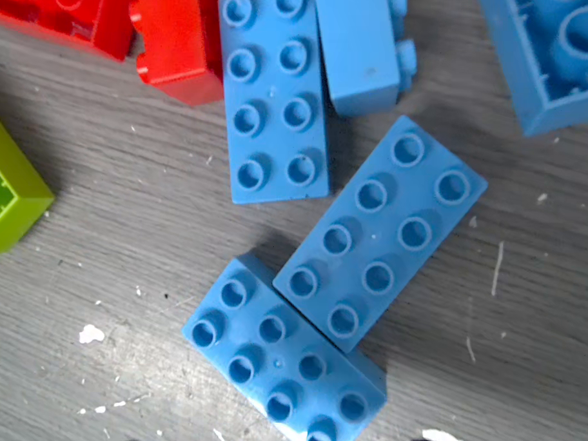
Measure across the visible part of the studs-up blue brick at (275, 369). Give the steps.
Physical size ≈ 3.1 cm
Edges: (249, 399), (314, 327)
Size in pixels = √((314 − 249)² + (399 − 327)²) = 97 px
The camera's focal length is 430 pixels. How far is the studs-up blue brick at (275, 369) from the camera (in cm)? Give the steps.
Depth = focal length × physical size / size in pixels = 430 × 3.1 / 97 = 13.7 cm
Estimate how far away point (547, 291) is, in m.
0.138
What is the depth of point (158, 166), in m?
0.166
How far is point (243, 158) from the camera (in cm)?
13.9
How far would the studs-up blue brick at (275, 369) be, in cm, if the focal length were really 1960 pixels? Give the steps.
Depth = focal length × physical size / size in pixels = 1960 × 3.1 / 97 = 62.6 cm
